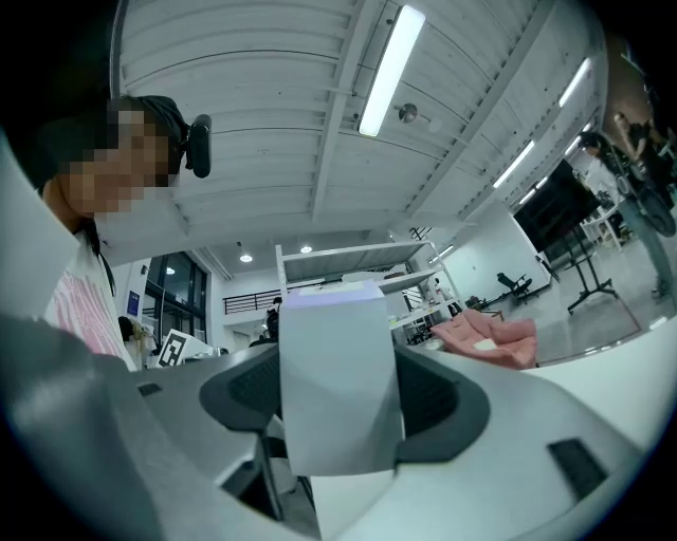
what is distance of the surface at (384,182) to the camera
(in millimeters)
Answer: Looks like 2211 millimeters.
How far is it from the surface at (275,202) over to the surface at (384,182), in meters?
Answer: The distance is about 1.629 meters.
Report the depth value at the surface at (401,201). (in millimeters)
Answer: Roughly 2699 millimeters from the viewpoint.
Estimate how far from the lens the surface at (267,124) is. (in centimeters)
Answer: Its depth is about 113.1 centimeters.
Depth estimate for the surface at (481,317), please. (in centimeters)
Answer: Looks like 119.5 centimeters.
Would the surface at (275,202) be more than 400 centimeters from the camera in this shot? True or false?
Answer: false
